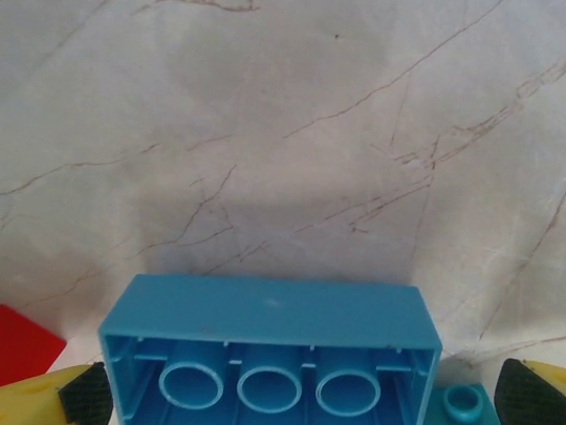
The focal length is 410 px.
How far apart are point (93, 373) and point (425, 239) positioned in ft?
0.25

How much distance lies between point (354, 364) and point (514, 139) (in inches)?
2.14

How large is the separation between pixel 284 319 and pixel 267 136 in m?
0.04

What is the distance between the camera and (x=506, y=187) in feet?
0.28

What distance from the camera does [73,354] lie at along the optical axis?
0.11m

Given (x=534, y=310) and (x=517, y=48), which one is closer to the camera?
(x=517, y=48)

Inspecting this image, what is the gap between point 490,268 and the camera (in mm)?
92

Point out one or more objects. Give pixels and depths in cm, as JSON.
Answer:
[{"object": "light blue lego", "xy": [269, 369], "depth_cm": 7.8}, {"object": "table", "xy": [311, 102], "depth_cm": 8.0}]

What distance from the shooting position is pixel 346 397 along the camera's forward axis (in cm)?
8.4

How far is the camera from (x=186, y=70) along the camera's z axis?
0.259ft

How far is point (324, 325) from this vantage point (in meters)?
0.08

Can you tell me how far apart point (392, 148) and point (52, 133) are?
0.07 m

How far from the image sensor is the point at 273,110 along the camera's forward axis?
81 millimetres

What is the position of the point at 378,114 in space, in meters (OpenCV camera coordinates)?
(0.019, -0.019, 0.080)

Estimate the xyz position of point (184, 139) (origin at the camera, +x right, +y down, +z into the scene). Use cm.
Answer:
(-2.0, -1.5, 8.4)

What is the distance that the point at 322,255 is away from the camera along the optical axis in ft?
0.31
